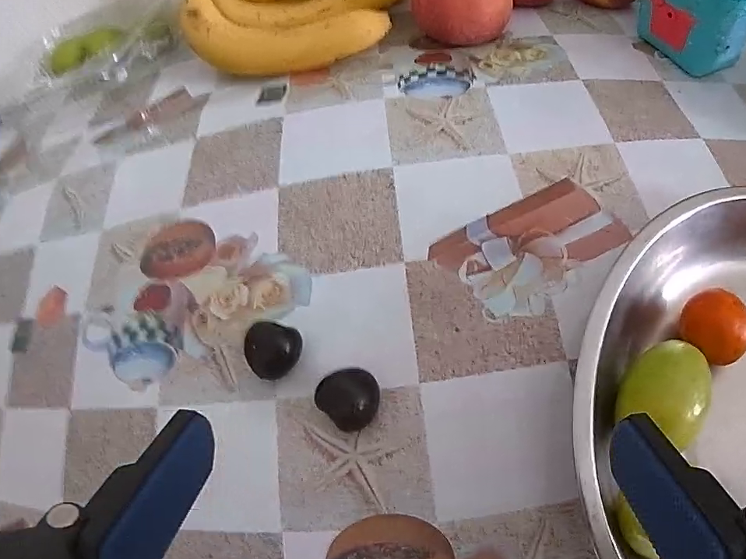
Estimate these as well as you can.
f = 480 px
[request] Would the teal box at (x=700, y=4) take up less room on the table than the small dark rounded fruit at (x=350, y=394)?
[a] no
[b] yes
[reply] a
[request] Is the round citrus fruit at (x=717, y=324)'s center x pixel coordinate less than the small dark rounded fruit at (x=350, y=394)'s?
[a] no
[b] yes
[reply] a
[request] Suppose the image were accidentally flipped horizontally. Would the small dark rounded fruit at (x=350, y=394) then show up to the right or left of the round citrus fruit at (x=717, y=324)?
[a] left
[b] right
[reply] b
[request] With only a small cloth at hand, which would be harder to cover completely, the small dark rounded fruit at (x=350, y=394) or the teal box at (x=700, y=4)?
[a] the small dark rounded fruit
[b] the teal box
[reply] b
